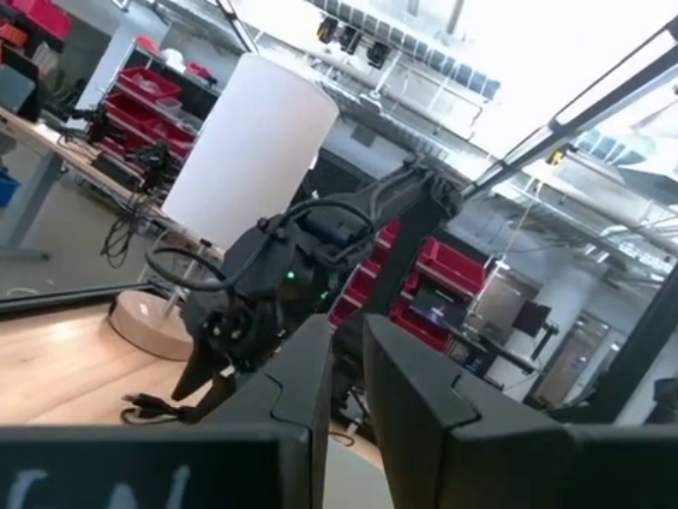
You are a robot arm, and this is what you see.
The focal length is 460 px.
**Question:** How far do you reckon the surface at 85,157 is from the surface at 479,361?
**Answer:** Approx. 3.43 m

**Question:** How far away from the viewer does the surface at 85,157 sit?
**Answer:** Approx. 2.20 m

**Question:** How far is the surface at 36,48 from me, looking through this camera?
**Answer:** Approx. 2.42 m

**Question:** Which is farther out, the surface at 331,34 or the surface at 565,67?
**Answer:** The surface at 331,34

**Question:** In this picture, how far from the camera is the surface at 319,71?
**Answer:** Approx. 4.77 m

**Question:** The surface at 307,62 — depth?
**Answer:** Approx. 4.76 m

**Question:** I'd like to know the distance between the surface at 36,48 and the surface at 331,34.
**Answer:** Approx. 2.77 m

**Question:** The surface at 479,361 — depth?
**Answer:** Approx. 4.08 m

